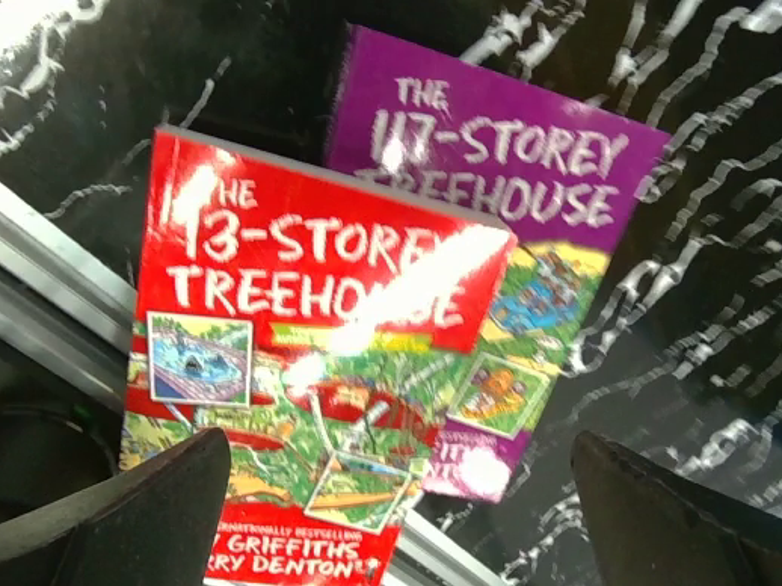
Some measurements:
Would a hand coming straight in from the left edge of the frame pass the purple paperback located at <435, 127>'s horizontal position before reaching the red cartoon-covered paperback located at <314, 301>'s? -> No.
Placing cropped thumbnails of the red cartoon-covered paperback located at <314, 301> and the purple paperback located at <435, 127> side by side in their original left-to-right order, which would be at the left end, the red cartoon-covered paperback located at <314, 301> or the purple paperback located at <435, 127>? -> The red cartoon-covered paperback.
